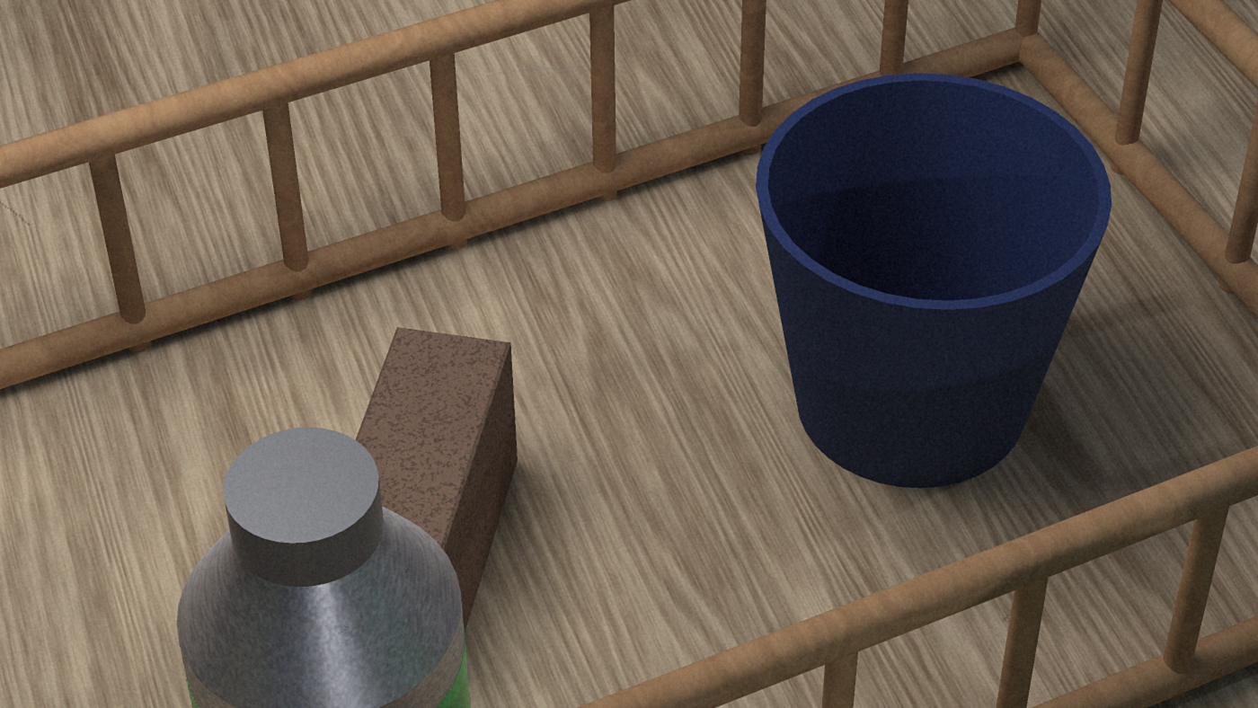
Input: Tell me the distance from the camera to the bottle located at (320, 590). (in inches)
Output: about 19.8 in
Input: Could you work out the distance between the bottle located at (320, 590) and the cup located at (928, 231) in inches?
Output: about 9.6 in
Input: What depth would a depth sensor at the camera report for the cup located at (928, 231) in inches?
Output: about 27.0 in
